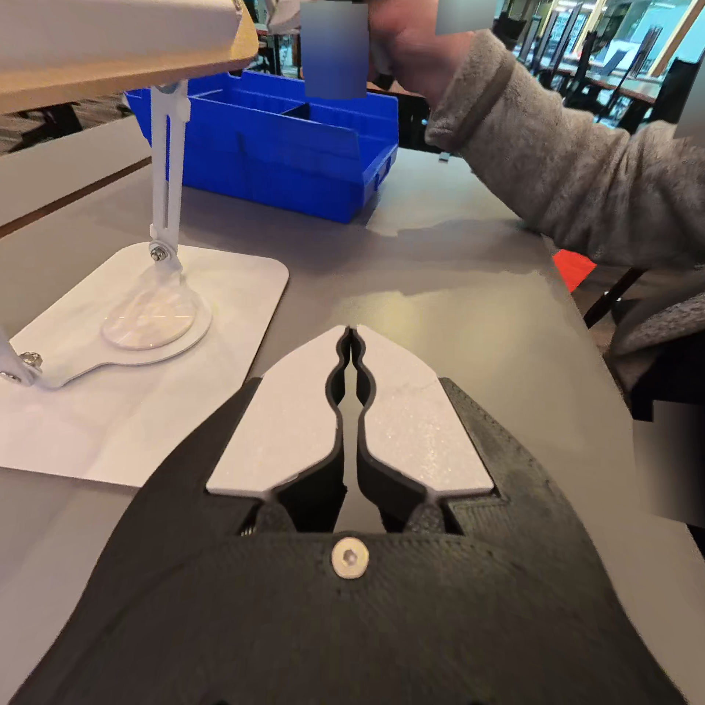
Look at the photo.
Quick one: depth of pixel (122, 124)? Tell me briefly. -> The camera is 54.7 cm from pixel (122, 124).
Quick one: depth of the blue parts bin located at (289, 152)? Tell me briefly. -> The camera is 32.7 cm from the blue parts bin located at (289, 152).
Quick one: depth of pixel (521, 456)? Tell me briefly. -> The camera is 7.0 cm from pixel (521, 456).
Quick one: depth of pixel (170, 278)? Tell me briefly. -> The camera is 26.3 cm from pixel (170, 278).
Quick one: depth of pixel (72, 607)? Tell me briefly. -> The camera is 12.8 cm from pixel (72, 607).
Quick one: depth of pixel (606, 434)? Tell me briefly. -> The camera is 21.1 cm from pixel (606, 434).
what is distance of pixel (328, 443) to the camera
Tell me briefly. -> About 7.3 cm from the camera.
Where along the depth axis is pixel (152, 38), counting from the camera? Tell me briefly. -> Close to 12.7 cm.
